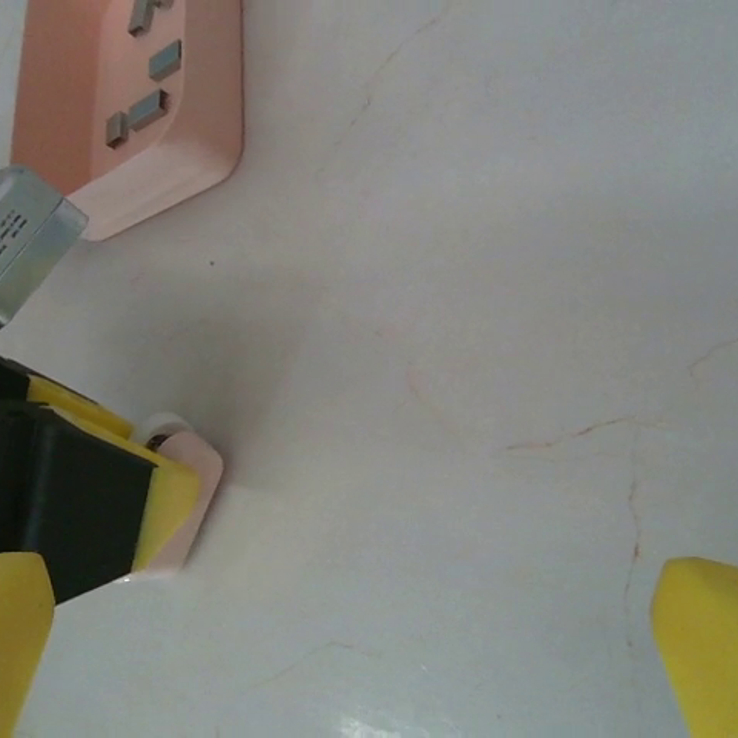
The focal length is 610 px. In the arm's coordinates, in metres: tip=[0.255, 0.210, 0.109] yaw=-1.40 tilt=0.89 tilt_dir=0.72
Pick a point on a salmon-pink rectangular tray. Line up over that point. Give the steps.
Salmon-pink rectangular tray: at (208, 140)
Where the gripper would land: (535, 560)
Gap right in the picture: about -0.118 m
Gap up in the picture: about 0.169 m
Picture right, in the arm's axes = (cos(yaw), sin(yaw)) = (cos(-1.40), sin(-1.40)) = (0.170, -0.985)
Picture up, in the arm's axes = (-sin(yaw), cos(yaw)) = (0.985, 0.170)
Move = gap right * picture right + gap up * picture up = -0.118 * (0.170, -0.985) + 0.169 * (0.985, 0.170) = (0.146, 0.145) m
New position = tip + move = (0.255, 0.210) + (0.146, 0.145) = (0.401, 0.355) m
Distance to move = sqrt(0.146^2 + 0.145^2) = 0.206 m
Already lined up (within 0.02 m)? 0.206 >= 0.02, so no
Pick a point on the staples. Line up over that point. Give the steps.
Staples: at (156, 62)
Where the gripper would land: (535, 560)
Gap right in the picture: about -0.178 m
Gap up in the picture: about 0.249 m
Picture right, in the arm's axes = (cos(yaw), sin(yaw)) = (cos(-1.40), sin(-1.40)) = (0.170, -0.985)
Picture up, in the arm's axes = (-sin(yaw), cos(yaw)) = (0.985, 0.170)
Move = gap right * picture right + gap up * picture up = -0.178 * (0.170, -0.985) + 0.249 * (0.985, 0.170) = (0.215, 0.218) m
New position = tip + move = (0.255, 0.210) + (0.215, 0.218) = (0.470, 0.428) m
Distance to move = sqrt(0.215^2 + 0.218^2) = 0.306 m
Already lined up (within 0.02 m)? 0.306 >= 0.02, so no
